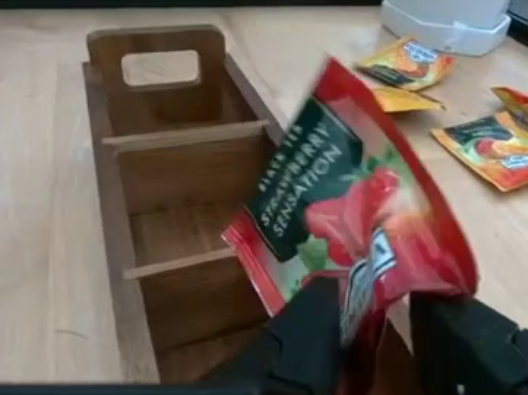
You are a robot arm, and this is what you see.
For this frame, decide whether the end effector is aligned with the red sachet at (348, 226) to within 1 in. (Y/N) Y
